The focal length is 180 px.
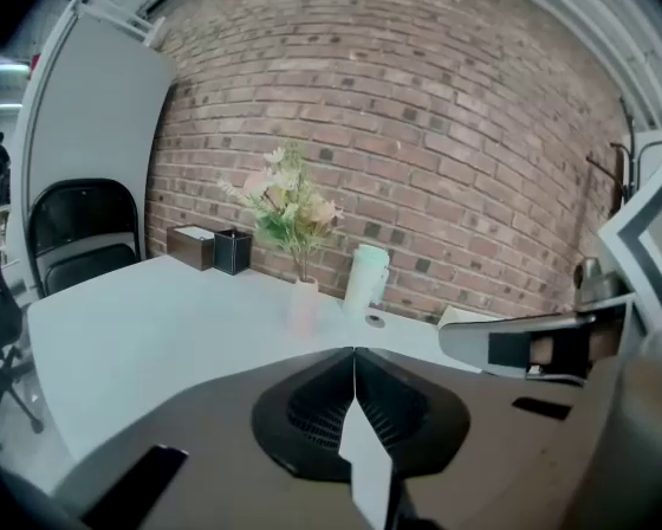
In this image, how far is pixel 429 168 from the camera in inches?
16.18

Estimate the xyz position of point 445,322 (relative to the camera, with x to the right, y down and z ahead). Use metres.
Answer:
(0.338, 0.174, 0.457)

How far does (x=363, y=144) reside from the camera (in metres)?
0.430

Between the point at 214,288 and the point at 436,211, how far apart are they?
647mm

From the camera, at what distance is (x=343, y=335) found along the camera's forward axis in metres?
0.396

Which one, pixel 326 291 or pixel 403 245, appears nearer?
pixel 403 245

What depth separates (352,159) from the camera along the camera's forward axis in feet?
1.464

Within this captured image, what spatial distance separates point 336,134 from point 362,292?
1.449 feet

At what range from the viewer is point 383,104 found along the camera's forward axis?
15.10 inches

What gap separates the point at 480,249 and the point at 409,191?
0.288 metres

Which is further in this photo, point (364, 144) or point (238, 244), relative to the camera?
point (238, 244)

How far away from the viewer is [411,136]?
39.6 centimetres

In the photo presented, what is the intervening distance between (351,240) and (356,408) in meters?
0.407

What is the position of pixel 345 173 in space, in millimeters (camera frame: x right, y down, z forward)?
(38, -255, 462)

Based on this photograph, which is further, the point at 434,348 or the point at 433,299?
the point at 433,299

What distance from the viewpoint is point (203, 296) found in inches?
15.62

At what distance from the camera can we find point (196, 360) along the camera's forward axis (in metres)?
0.240
